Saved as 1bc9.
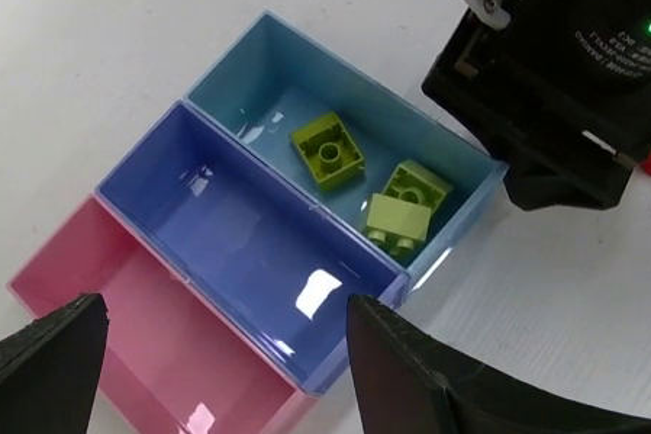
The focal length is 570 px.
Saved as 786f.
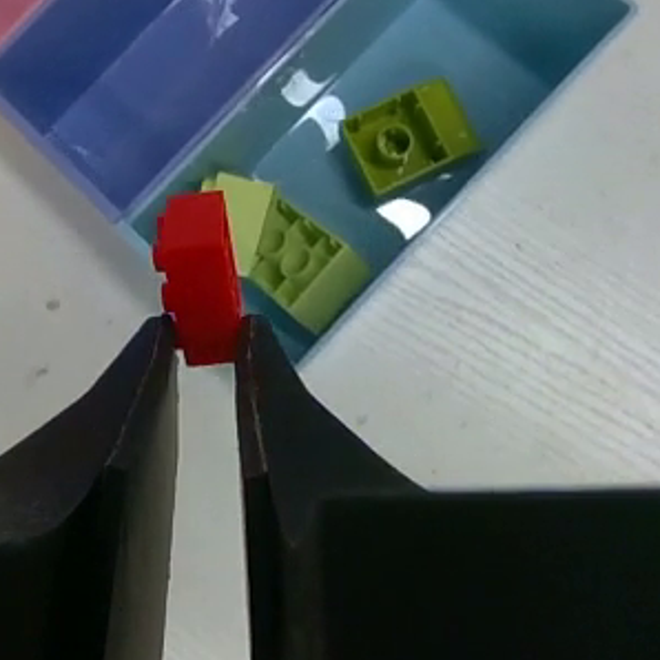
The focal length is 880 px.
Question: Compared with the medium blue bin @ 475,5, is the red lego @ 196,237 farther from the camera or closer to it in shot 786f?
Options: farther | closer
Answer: closer

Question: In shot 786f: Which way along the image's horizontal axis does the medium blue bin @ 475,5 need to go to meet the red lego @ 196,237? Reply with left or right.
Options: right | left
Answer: left

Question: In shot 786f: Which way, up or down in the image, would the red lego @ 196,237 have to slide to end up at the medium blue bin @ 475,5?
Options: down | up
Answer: up

